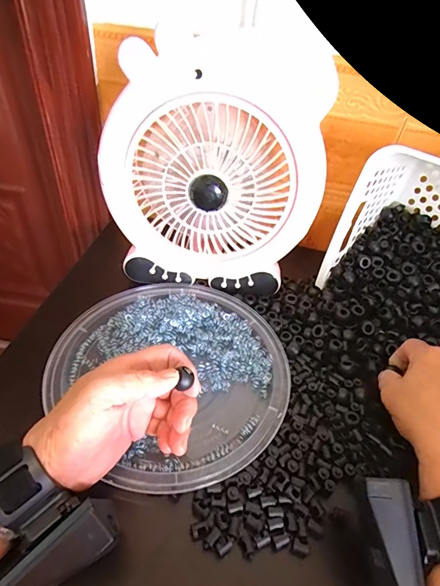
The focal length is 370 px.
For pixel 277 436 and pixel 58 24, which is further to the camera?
pixel 58 24

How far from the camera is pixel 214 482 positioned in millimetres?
305

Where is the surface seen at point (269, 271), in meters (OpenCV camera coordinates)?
(0.062, -0.027, 0.463)

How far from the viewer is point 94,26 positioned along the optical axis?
0.436 meters

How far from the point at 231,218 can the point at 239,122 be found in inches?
3.99

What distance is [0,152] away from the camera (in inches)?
33.02

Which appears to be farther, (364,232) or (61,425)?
(364,232)

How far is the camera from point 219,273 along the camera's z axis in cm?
47.4

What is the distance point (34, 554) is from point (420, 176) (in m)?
0.530

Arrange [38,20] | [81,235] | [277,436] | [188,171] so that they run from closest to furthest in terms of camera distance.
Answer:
1. [277,436]
2. [188,171]
3. [38,20]
4. [81,235]

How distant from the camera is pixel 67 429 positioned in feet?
0.767

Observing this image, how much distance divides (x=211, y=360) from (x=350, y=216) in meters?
0.230

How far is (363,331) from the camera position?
422 mm

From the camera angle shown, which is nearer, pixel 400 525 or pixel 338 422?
pixel 400 525

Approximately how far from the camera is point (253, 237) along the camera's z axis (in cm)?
44.7

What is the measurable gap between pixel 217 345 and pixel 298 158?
0.218m

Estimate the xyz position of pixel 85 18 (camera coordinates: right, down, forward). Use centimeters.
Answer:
(-15.7, -32.0, 42.9)

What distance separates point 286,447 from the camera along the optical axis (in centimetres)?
33.2

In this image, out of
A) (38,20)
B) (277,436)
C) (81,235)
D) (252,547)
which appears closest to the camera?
(252,547)

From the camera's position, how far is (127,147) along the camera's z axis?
388 millimetres

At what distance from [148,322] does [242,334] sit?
109 mm

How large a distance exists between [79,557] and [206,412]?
0.514 feet

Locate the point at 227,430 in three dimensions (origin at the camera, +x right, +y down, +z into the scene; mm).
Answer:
(7, 129, 345)
